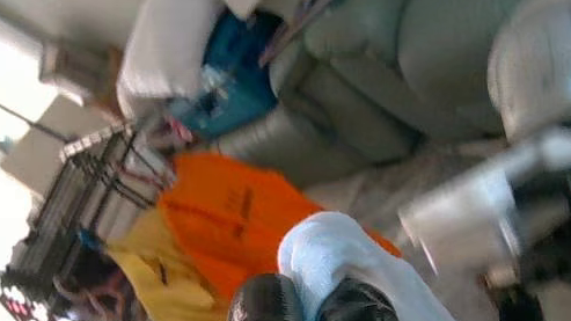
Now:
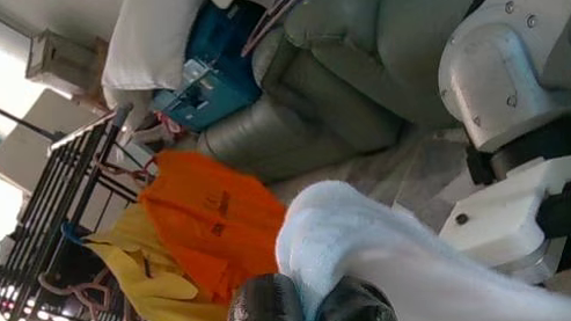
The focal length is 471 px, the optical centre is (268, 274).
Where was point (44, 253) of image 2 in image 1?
[60, 259]
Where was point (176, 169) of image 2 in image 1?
[194, 176]
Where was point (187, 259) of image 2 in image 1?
[204, 266]
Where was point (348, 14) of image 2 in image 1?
[369, 26]
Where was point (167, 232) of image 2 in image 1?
[184, 239]
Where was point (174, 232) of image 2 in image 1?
[191, 239]
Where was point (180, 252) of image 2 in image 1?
[197, 259]
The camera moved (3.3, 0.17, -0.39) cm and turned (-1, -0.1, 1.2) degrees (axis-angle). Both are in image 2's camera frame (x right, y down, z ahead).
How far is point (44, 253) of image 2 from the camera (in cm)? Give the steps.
Same point in image 1: (60, 259)
Lens distortion: small
Corrected for the turn = (60, 259) rotated by (1, 0.1, -1.2) degrees = (60, 255)
Shift in x = 60 - 44 = 16 px
Pixels from centre = 60 - 268 = -208 px
Depth = (focal length * move right - pixels from centre * move ahead) / shift = (471 * 3.3 - (-208) * (-0.39)) / 16 = (1554.3 - 81.12) / 16 = 1473.18 / 16 = 92.1 cm
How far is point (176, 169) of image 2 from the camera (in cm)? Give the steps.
Same point in image 1: (194, 176)
Lens distortion: small
Corrected for the turn = (194, 176) rotated by (1, 0.1, -1.2) degrees = (192, 169)
Shift in x = 192 - 176 = 16 px
Pixels from centre = 192 - 268 = -76 px
Depth = (focal length * move right - pixels from centre * move ahead) / shift = (471 * 3.3 - (-76) * (-0.39)) / 16 = (1554.3 - 29.64) / 16 = 1524.66 / 16 = 95.3 cm
